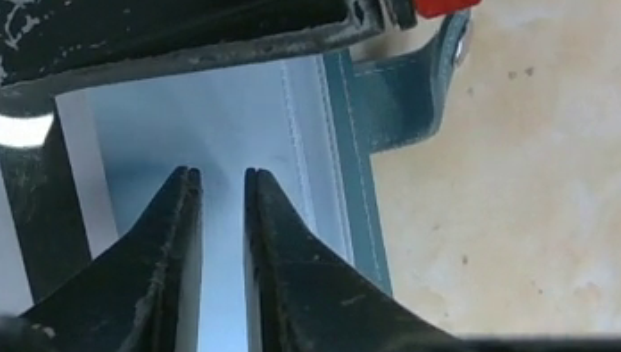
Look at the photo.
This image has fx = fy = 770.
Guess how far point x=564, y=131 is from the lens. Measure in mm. About 211 mm.
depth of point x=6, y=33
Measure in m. About 0.118 m.
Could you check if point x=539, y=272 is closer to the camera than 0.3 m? Yes.
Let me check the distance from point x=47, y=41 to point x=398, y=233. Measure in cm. About 10.6 cm.
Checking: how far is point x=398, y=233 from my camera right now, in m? About 0.195 m.
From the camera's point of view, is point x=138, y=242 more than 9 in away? No.
